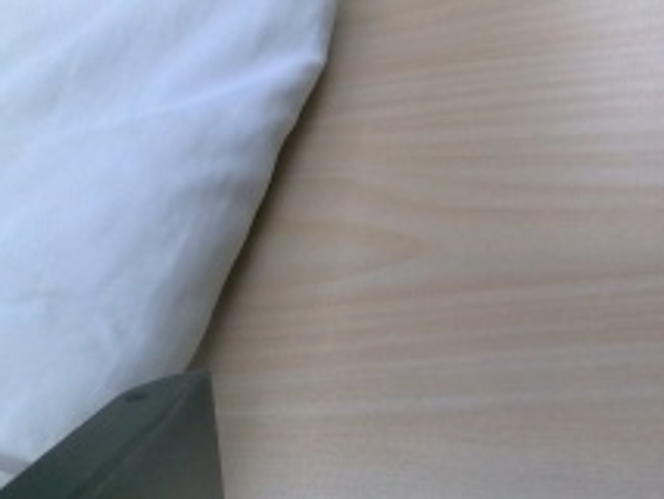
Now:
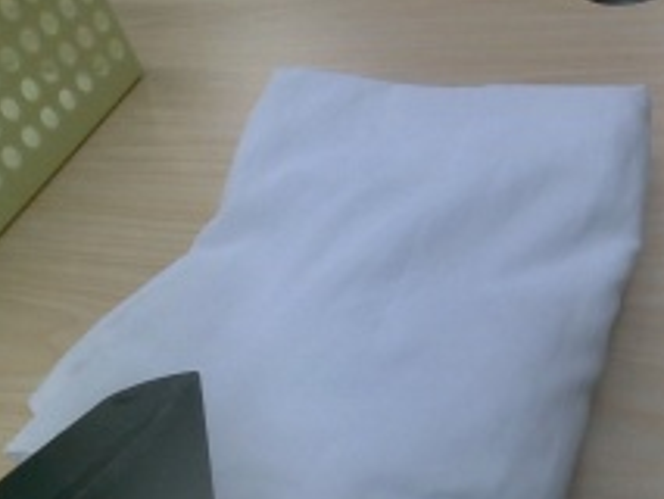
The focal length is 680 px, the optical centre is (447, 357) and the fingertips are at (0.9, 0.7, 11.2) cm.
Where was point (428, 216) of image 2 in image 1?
[84, 49]
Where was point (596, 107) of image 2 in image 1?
out of view
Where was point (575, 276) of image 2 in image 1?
[240, 89]
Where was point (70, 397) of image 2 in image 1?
out of view
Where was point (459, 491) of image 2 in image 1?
[53, 288]
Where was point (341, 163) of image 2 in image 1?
[0, 11]
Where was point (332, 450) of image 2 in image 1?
out of view
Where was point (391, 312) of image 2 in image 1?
[32, 145]
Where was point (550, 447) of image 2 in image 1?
[173, 241]
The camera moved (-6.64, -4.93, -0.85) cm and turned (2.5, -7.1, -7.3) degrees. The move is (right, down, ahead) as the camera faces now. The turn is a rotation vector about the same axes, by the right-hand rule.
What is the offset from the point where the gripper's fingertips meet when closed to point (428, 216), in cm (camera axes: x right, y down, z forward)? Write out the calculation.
Match in image 1: (84, 49)
Lens distortion: small
Without the rotation = (84, 49) rotated by (-2.5, 7.1, 7.3) degrees = (228, 64)
Disparity in x = 228 - 428 = -200 px
Pixels from centre = 228 - 447 = -219 px
Depth = (focal length * move right - pixels from centre * move ahead) / disparity = (680 * (-6.64) - (-219) * (-0.85)) / (-200) = (-4515.2 - 186.15) / (-200) = -4701.35 / (-200) = 23.5 cm
Right of the camera = (x - centre x) * depth / focal length = (428 - 447) * 23.5 / 680 = -0.7 cm
Down from the camera = (y - centre y) * depth / focal length = (216 - 357) * 23.5 / 680 = -4.9 cm
Offset = (right, down, depth) - fingertips = (-0.7, -4.9, 23.5) - (0.9, 0.7, 11.2) = (-1.6, -5.6, 12.3) cm
Would the fingertips close on that exact spot? no
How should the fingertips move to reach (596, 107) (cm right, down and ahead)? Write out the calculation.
Match in image 1: out of view, so can't triangulate
Depth ~ 24.9 cm
Right of the camera = (x - centre x) * depth / focal length = (596 - 447) * 24.9 / 680 = 5.5 cm
Down from the camera = (y - centre y) * depth / focal length = (107 - 357) * 24.9 / 680 = -9.2 cm
Offset = (right, down, depth) - fingertips = (5.5, -9.2, 24.9) - (0.9, 0.7, 11.2) = (4.6, -9.9, 13.7) cm
Would the fingertips close on that exact spot? no
